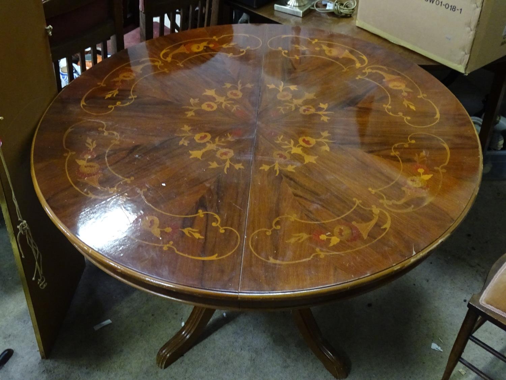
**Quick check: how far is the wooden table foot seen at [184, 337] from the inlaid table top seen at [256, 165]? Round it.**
0.7 m

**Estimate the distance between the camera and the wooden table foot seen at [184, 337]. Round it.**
Close to 2.2 m.

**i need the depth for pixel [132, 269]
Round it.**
1.6 m, roughly.

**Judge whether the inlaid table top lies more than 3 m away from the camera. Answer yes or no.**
No.

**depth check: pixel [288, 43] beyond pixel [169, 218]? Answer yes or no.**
Yes.

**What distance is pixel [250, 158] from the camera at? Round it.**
Somewhere near 1.8 m.

